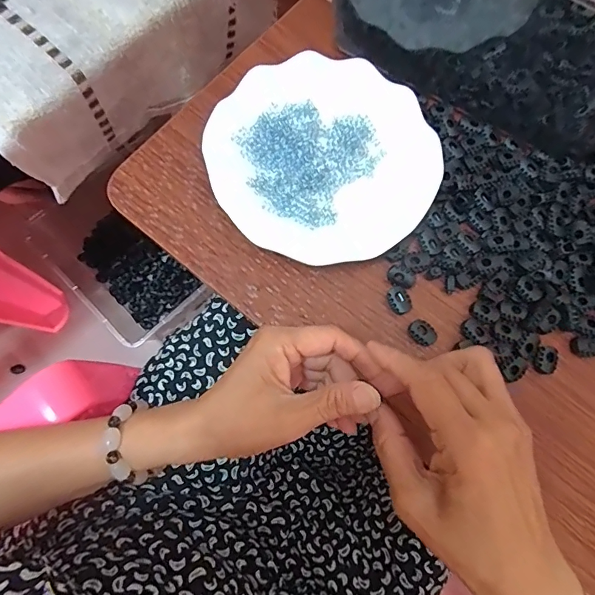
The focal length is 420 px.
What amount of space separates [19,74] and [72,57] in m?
0.050

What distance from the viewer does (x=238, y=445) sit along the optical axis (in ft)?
0.845

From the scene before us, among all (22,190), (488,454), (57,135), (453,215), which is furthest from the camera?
(22,190)

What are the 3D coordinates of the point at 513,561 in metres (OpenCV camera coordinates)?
(0.105, 0.127, 0.204)

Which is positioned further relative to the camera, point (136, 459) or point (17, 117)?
point (17, 117)

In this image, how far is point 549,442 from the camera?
1.065 ft

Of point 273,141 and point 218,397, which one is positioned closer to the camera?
point 218,397

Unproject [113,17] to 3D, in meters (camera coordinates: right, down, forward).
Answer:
(-0.181, -0.275, 0.417)

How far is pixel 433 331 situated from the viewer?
1.082 ft

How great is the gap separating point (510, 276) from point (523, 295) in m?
0.020

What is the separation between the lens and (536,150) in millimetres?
367

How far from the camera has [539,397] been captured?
1.079ft

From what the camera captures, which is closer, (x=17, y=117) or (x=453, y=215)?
(x=453, y=215)

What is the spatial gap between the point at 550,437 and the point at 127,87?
1.712ft

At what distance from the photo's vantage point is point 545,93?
1.201 ft

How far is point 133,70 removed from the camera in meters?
0.444

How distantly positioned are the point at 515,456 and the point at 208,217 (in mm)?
273

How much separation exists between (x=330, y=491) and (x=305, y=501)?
3.0 centimetres

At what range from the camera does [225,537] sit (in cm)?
39.7

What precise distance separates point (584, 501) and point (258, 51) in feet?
1.510

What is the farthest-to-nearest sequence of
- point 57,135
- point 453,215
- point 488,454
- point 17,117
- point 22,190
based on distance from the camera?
1. point 22,190
2. point 57,135
3. point 17,117
4. point 453,215
5. point 488,454

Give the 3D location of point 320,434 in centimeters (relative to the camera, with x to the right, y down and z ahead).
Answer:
(2.9, 17.3, 53.8)

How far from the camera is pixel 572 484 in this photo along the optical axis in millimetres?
316
